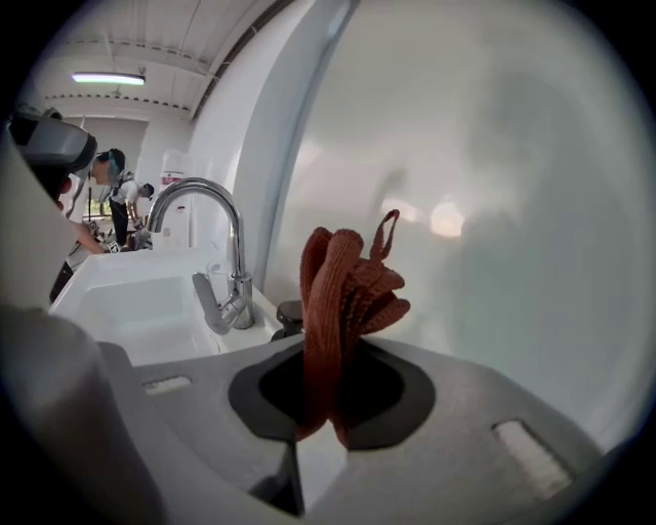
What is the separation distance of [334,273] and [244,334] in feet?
0.913

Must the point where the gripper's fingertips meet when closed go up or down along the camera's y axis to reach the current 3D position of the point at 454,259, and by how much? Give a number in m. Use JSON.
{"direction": "up", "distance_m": 0.049}

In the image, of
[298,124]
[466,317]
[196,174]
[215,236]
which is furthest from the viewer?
[196,174]

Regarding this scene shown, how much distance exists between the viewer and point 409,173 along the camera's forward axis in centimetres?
27.2

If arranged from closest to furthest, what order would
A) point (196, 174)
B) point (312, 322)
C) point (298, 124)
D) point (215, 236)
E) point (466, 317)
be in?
1. point (312, 322)
2. point (466, 317)
3. point (298, 124)
4. point (215, 236)
5. point (196, 174)

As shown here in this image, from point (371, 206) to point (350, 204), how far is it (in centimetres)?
5.5

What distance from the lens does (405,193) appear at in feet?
0.924

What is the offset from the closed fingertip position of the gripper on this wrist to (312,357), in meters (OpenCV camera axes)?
(-0.001, -0.006, -0.041)

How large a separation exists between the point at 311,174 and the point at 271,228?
0.247 meters

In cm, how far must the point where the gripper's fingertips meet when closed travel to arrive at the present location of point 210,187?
22.9

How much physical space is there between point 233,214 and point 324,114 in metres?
0.439

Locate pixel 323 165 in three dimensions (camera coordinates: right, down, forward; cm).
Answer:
(-1.7, -25.8, 39.7)

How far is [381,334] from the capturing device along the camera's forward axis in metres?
0.325

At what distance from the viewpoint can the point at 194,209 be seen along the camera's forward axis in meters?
0.912

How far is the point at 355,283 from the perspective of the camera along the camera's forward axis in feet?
0.265

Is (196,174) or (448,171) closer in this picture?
(448,171)

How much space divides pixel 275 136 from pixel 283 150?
2.18 inches

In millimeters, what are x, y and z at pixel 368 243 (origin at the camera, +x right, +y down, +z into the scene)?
(86, -32, 337)

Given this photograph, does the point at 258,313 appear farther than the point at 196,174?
No

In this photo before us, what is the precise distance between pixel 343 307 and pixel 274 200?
545 mm

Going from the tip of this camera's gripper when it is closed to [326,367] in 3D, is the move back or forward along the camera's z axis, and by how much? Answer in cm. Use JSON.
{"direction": "back", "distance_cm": 4.3}

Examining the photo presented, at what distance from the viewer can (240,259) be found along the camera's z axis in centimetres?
24.1

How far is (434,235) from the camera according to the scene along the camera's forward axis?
257 millimetres

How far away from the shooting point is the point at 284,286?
523 mm

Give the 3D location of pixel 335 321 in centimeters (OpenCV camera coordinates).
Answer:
(0.3, 2.9, 6.8)

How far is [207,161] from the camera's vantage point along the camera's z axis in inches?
26.24

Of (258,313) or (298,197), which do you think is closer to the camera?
(258,313)
